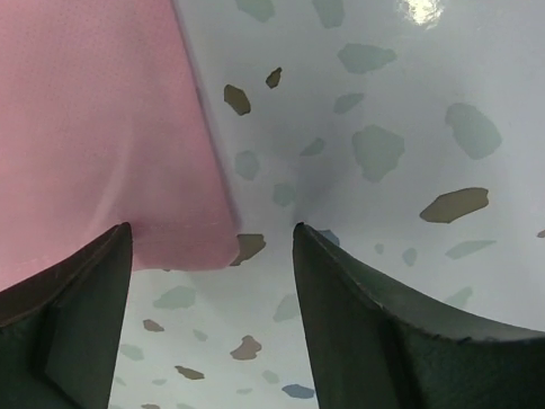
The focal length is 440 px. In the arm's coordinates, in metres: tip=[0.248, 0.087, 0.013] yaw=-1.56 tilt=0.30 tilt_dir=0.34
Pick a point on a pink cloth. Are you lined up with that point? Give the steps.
Pink cloth: pixel (24, 117)
Going straight down, the gripper lands at: (212, 222)
Gap right in the image ≈ -0.059 m
Gap up in the image ≈ 0.037 m
Image right, in the arm's axes = (cos(yaw), sin(yaw)) = (cos(-1.56), sin(-1.56)) = (0.011, -1.000)
Image up, in the arm's axes = (-sin(yaw), cos(yaw)) = (1.000, 0.011)
Move = gap right × image right + gap up × image up = -0.059 × (0.011, -1.000) + 0.037 × (1.000, 0.011) = (0.036, 0.059) m
Target = tip + move = (0.248, 0.087) + (0.036, 0.059) = (0.284, 0.146) m
Length of the move = √(0.036² + 0.059²) = 0.069 m
Lined up (within 0.02 m)? 0.069 ≥ 0.02, so no
